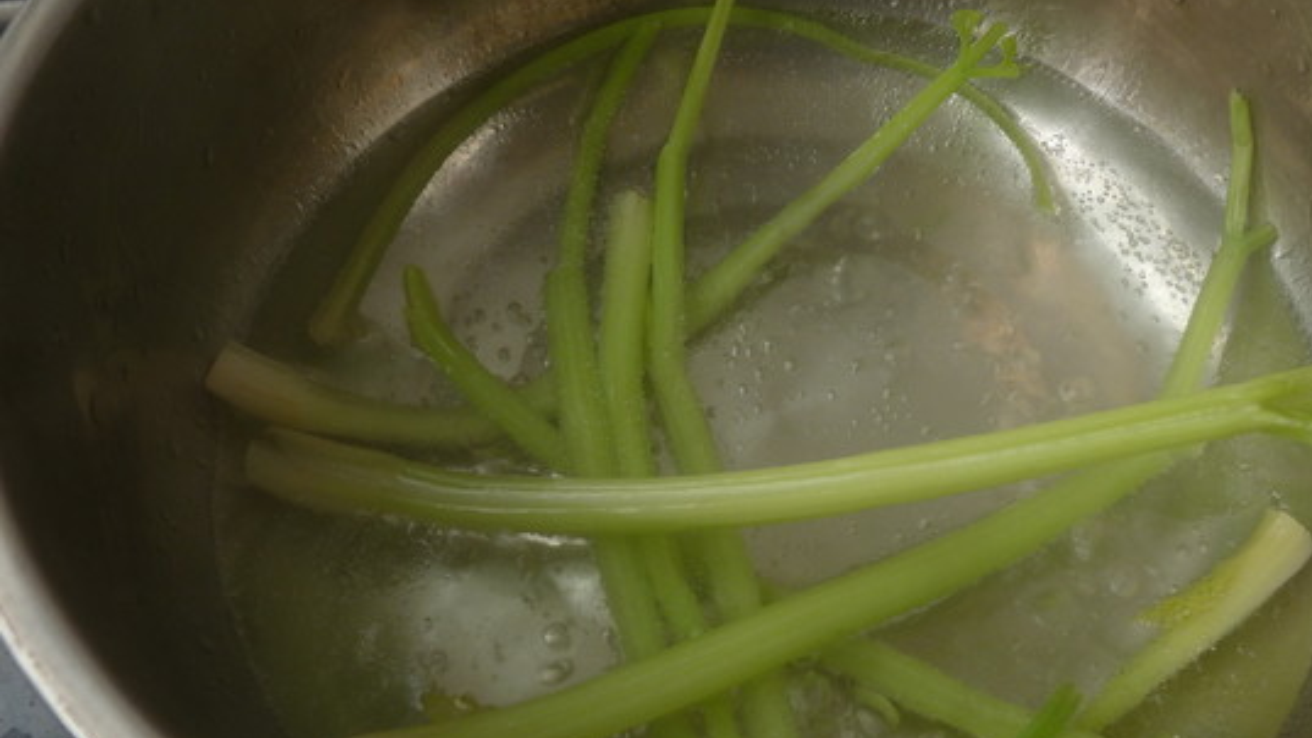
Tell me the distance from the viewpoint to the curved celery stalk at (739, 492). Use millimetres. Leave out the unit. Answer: 348
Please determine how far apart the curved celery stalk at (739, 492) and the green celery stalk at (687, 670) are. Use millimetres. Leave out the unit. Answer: 34
